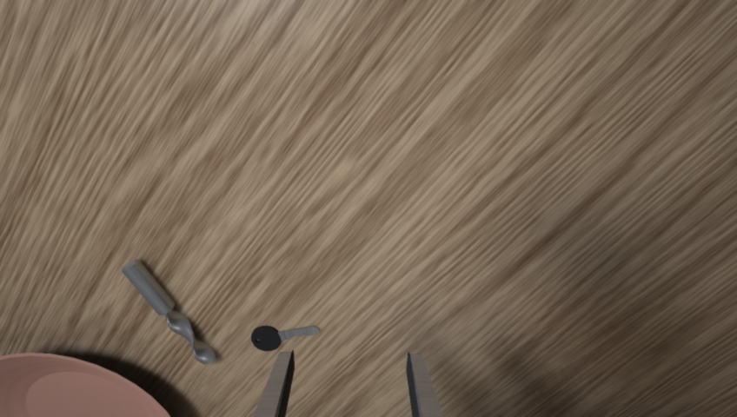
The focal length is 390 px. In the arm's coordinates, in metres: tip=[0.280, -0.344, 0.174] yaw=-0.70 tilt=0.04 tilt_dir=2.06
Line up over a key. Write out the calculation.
Key: at (275, 336)
Where the gripper would land: (362, 215)
Gap right in the picture ~ -0.062 m
Gap up in the picture ~ -0.103 m
Picture right, in the arm's axes = (cos(yaw), sin(yaw)) = (cos(-0.70), sin(-0.70)) = (0.765, -0.644)
Picture up, in the arm's axes = (-sin(yaw), cos(yaw)) = (0.644, 0.765)
Move = gap right * picture right + gap up * picture up = -0.062 * (0.765, -0.644) + (-0.103) * (0.644, 0.765) = (-0.114, -0.039) m
Goal = tip + move = (0.280, -0.344) + (-0.114, -0.039) = (0.166, -0.383) m
Length of the move = sqrt((-0.114)**2 + (-0.039)**2) = 0.120 m
Already lined up (within 0.02 m)? 0.120 >= 0.02, so no
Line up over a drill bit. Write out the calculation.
Drill bit: at (166, 308)
Where the gripper would land: (362, 215)
Gap right in the picture ~ -0.137 m
Gap up in the picture ~ -0.075 m
Picture right, in the arm's axes = (cos(yaw), sin(yaw)) = (cos(-0.70), sin(-0.70)) = (0.765, -0.644)
Picture up, in the arm's axes = (-sin(yaw), cos(yaw)) = (0.644, 0.765)
Move = gap right * picture right + gap up * picture up = -0.137 * (0.765, -0.644) + (-0.075) * (0.644, 0.765) = (-0.153, 0.031) m
Goal = tip + move = (0.280, -0.344) + (-0.153, 0.031) = (0.127, -0.313) m
Length of the move = sqrt((-0.153)**2 + 0.031**2) = 0.156 m
Already lined up (within 0.02 m)? 0.156 >= 0.02, so no
